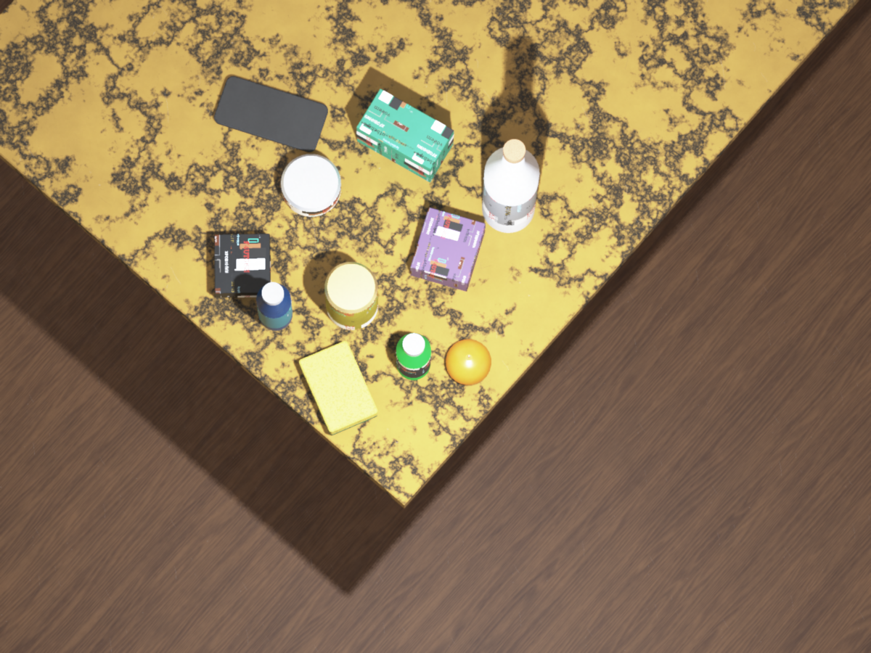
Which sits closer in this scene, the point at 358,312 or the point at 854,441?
the point at 358,312

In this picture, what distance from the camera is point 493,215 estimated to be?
17.813ft

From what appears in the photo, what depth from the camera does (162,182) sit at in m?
5.506

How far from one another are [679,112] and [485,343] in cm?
44.1

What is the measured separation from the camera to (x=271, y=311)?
536.3 cm

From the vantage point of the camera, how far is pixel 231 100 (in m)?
5.526

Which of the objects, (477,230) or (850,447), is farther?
(850,447)

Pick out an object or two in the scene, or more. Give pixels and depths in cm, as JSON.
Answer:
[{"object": "phone", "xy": [271, 114], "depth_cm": 552.2}, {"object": "bottle", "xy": [510, 187], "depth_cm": 529.2}]

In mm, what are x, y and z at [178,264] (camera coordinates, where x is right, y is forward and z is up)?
(-365, 5479, 88)

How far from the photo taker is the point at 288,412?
239.88 inches

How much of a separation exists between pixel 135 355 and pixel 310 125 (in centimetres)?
74.2

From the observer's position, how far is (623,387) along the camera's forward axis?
6107mm

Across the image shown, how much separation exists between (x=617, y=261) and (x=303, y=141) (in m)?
0.479

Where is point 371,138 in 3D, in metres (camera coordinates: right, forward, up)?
(-0.090, 5.463, 0.266)

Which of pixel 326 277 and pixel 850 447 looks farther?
pixel 850 447

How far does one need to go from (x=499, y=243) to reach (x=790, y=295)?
80.9 cm

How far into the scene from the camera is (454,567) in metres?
6.039

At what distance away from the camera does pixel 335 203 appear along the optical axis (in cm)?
549.3
